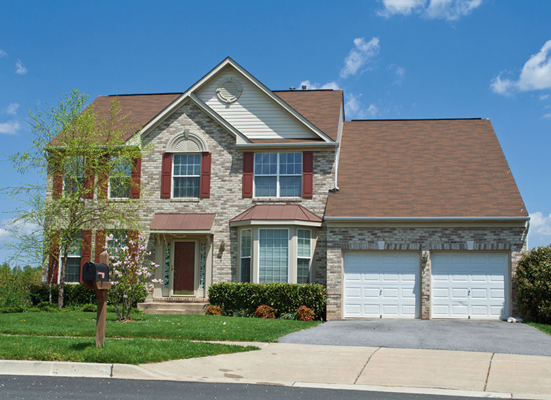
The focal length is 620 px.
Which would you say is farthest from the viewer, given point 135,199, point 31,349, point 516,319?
point 135,199

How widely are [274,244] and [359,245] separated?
2852 mm

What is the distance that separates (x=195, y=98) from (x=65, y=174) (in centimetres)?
528

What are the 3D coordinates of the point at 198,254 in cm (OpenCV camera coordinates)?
(-276, 196, 2202)

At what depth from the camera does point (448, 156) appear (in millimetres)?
22938

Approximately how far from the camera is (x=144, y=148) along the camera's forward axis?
2200 centimetres

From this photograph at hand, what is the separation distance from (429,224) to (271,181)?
5.74 meters

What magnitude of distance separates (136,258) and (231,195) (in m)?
5.28

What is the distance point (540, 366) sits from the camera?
10516 mm

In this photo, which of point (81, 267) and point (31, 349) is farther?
point (81, 267)

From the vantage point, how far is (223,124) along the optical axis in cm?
2211

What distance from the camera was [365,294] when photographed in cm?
1986

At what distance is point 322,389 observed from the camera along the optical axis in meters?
8.90

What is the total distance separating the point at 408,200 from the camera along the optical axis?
806 inches

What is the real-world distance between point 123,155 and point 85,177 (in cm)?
154

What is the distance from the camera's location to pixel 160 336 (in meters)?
13.1

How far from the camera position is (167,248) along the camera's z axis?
72.3 ft

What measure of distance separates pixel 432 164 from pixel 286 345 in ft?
40.1

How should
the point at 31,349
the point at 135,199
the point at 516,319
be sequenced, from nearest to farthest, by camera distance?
the point at 31,349 < the point at 516,319 < the point at 135,199

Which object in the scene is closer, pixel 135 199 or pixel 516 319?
pixel 516 319

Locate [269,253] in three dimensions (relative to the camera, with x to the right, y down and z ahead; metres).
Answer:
(-0.19, 1.80, 20.69)

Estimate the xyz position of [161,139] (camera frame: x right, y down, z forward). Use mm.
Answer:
(-4160, -2218, 22500)
